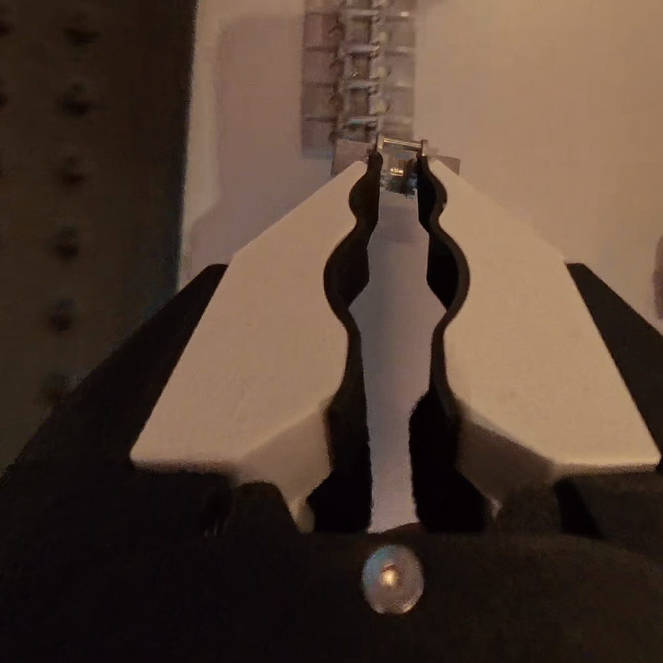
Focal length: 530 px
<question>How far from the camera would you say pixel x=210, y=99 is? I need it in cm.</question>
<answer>approximately 17.6 cm</answer>
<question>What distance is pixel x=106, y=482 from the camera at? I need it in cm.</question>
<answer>approximately 7.0 cm</answer>
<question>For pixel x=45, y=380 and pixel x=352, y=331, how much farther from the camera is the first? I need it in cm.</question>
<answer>approximately 9.4 cm</answer>
